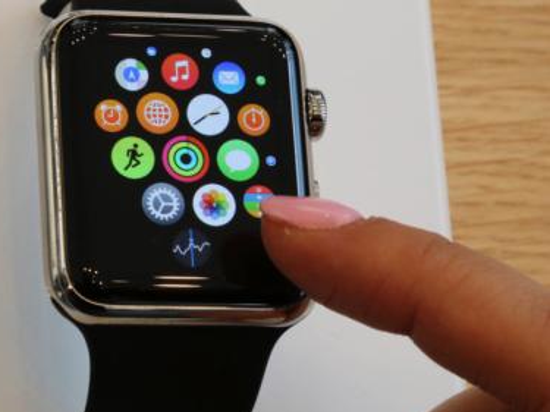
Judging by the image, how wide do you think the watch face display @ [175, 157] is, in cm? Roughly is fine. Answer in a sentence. It's about 3 cm across.
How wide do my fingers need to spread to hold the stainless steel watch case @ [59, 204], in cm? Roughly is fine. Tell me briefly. Around 4 cm across.
